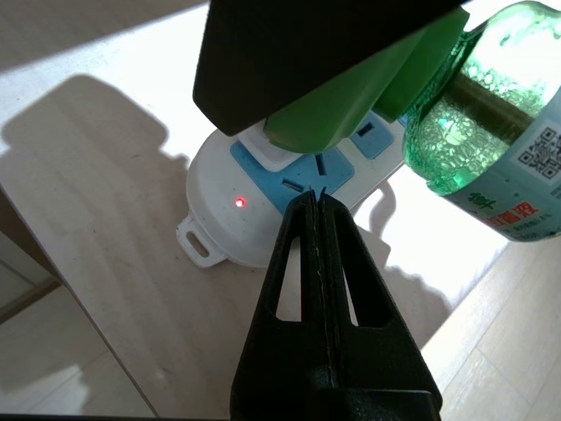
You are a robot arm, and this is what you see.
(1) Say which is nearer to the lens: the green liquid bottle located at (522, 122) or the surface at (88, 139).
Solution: Should be the green liquid bottle located at (522, 122).
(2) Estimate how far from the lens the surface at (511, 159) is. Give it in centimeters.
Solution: 9.3 cm or so.
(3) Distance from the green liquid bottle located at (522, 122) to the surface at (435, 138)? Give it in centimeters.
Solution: That's roughly 2.3 cm.
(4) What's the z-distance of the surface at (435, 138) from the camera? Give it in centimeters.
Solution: It's 10.9 cm away.
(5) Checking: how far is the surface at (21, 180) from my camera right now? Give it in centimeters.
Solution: That's 13.1 cm.
